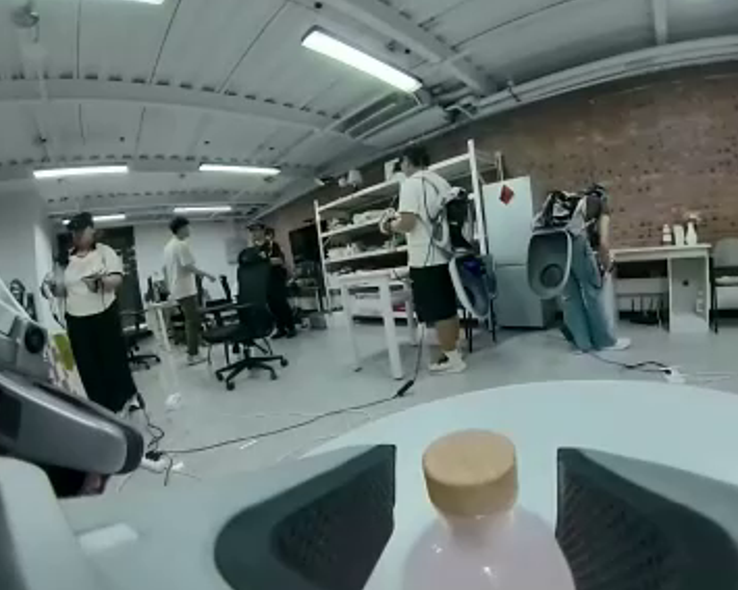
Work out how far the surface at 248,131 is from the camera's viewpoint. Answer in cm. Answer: The estimated depth of the surface at 248,131 from the camera is 427.0 centimetres.
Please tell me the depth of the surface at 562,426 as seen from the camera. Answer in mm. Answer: From the lens, the surface at 562,426 is about 264 millimetres away.
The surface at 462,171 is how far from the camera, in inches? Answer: The surface at 462,171 lies at roughly 135.4 inches from the camera.
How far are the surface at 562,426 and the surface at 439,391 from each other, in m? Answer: The surface at 439,391 lies at a distance from the surface at 562,426 of about 1.736 metres.
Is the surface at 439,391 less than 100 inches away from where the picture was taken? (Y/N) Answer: Y.
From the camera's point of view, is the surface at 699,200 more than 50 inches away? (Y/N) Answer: Y.
